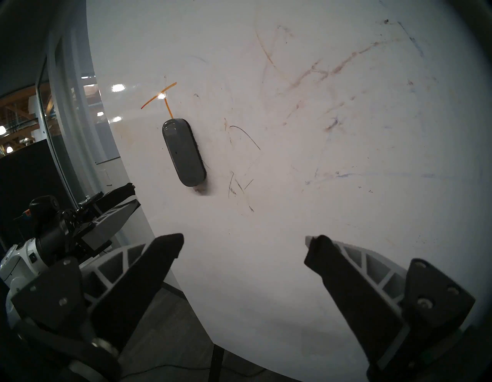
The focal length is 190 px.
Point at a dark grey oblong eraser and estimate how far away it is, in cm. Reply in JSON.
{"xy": [176, 130], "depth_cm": 31.1}
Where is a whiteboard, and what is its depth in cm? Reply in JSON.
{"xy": [359, 142], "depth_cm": 20.5}
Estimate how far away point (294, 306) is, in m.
0.383
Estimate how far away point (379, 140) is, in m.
0.193
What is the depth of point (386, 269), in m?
0.069
